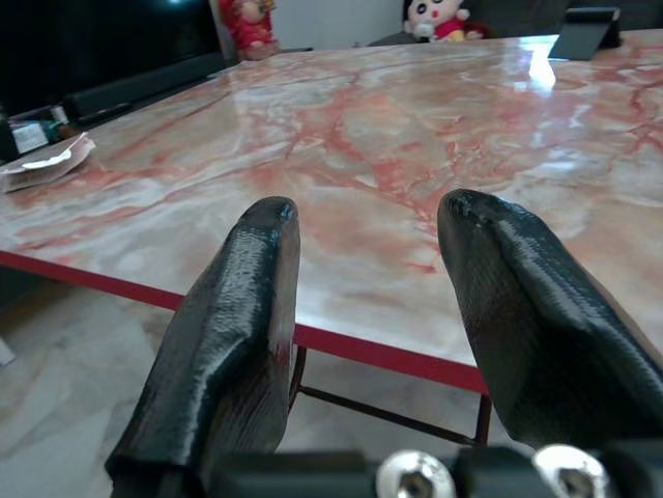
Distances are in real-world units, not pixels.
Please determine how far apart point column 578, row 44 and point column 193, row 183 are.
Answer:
0.60 m
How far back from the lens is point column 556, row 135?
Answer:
0.39 m
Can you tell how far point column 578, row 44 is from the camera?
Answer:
0.63 m
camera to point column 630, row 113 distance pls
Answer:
0.42 m
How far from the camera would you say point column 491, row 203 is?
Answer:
0.08 m
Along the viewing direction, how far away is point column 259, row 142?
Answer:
0.49 m
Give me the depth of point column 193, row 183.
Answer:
0.41 m
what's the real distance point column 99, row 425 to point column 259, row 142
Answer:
0.93 m
